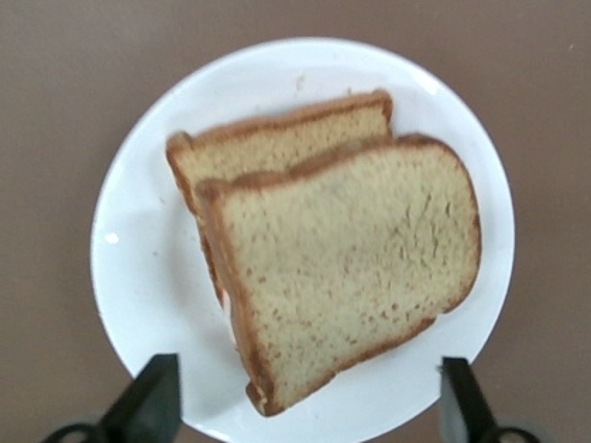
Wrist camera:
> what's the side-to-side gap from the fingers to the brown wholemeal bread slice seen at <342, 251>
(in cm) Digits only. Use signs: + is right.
+0.8
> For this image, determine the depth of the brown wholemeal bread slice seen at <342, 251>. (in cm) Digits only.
26.0
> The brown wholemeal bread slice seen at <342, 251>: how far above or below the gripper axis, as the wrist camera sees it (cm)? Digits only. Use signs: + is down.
-1.4
